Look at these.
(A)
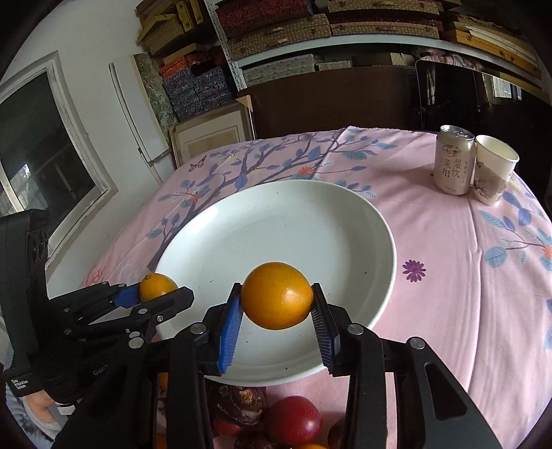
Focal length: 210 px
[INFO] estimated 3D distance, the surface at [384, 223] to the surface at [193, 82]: 1459 mm.
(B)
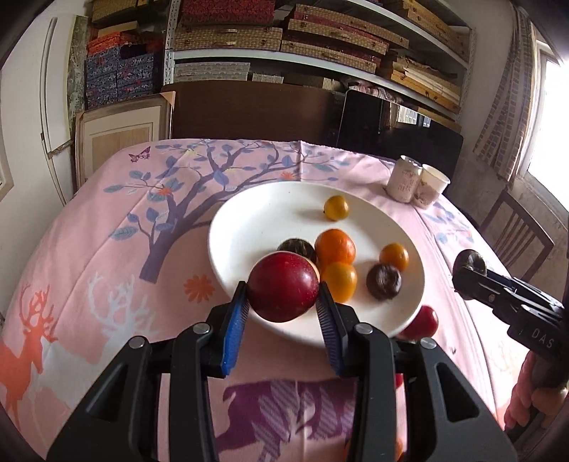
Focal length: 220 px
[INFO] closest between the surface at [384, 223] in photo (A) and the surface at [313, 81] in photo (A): The surface at [384, 223] in photo (A).
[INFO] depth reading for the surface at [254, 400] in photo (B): 135 mm.
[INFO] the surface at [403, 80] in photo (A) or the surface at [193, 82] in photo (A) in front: The surface at [403, 80] in photo (A).
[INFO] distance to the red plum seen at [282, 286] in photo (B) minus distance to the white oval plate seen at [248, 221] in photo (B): -175 mm.
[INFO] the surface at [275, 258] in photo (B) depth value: 107 mm.
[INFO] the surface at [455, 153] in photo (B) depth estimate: 1098 mm.
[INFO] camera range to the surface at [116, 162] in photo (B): 378 mm.
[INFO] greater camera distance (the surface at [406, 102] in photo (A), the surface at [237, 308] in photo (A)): The surface at [406, 102] in photo (A).
